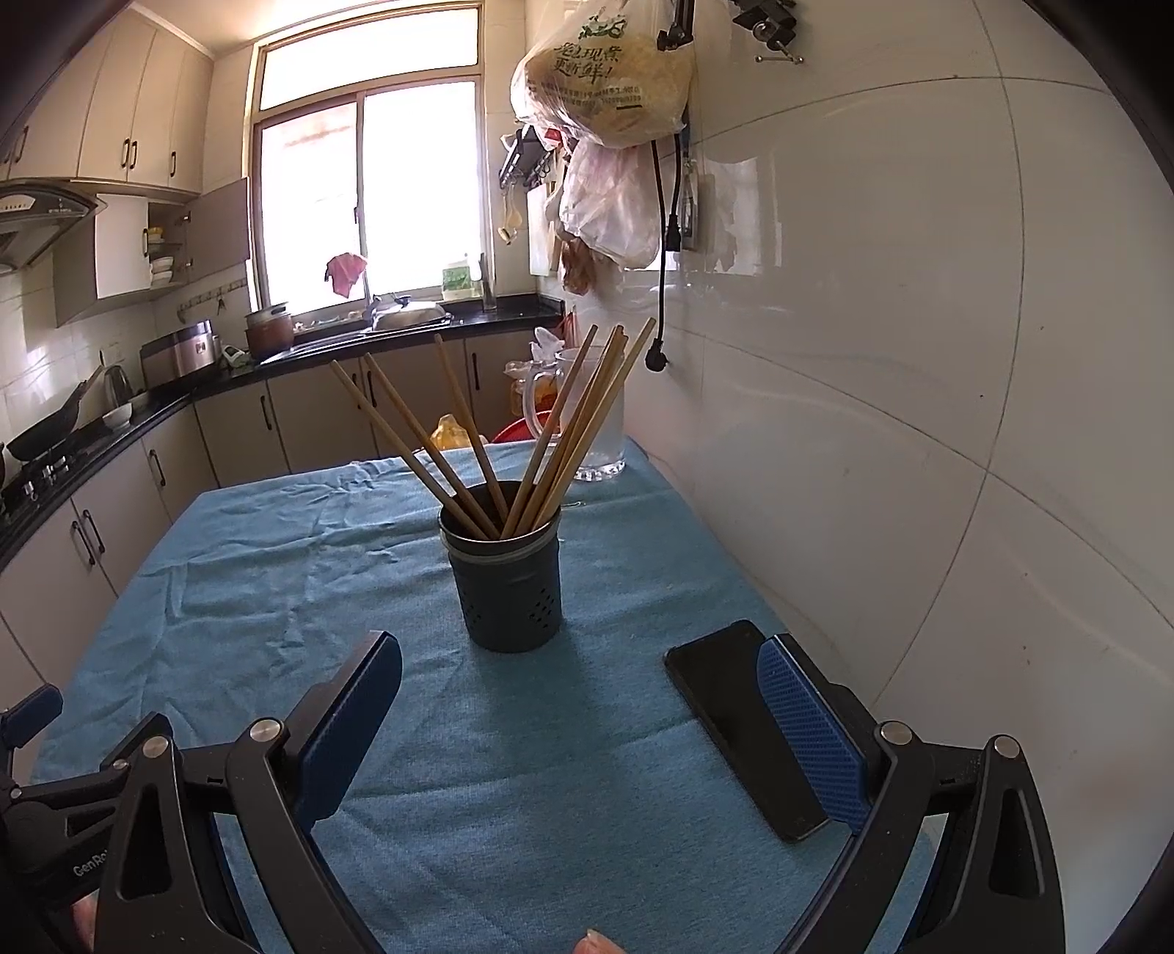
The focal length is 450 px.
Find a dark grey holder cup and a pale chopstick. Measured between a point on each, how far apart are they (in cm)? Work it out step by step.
Dark grey holder cup: pixel (507, 581), depth ≈ 27.6 cm
Pale chopstick: pixel (417, 468), depth ≈ 27.8 cm
Difference across the image ≈ 9.3 cm
Depth difference = 27.8 − 27.6 = 0.2 cm
Straight-line distance = √(difference across the image² + depth difference²) = √(9.3² + 0.2²) = 9.3 cm
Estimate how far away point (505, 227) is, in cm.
159.8
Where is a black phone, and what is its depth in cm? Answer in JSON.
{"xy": [711, 671], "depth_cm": 28.1}
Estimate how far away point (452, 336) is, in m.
1.384
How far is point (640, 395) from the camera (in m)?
0.884
